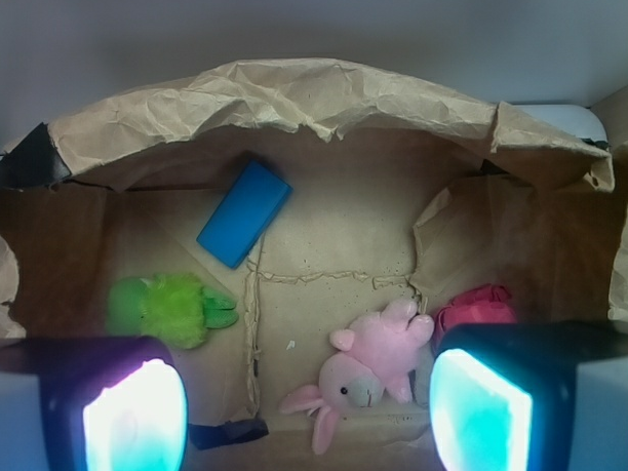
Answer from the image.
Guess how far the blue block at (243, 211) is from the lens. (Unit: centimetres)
Approximately 20.0 centimetres.

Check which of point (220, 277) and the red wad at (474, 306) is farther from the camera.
Point (220, 277) sits farther back.

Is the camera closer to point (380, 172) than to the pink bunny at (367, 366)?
No

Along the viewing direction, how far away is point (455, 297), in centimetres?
Maybe 20.4 centimetres.

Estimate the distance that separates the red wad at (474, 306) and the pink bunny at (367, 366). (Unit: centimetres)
6.6 centimetres or so.

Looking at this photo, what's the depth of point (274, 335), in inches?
About 8.3 inches from the camera.

